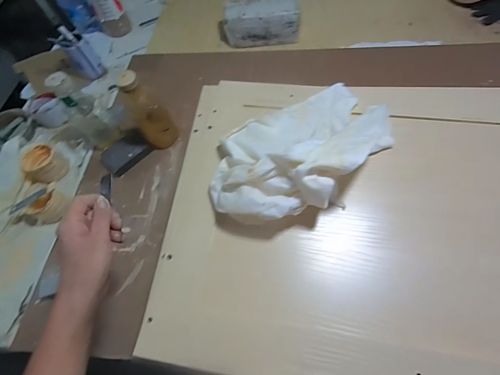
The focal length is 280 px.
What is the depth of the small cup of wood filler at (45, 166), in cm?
65.7
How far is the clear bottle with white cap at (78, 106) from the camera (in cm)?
61.7
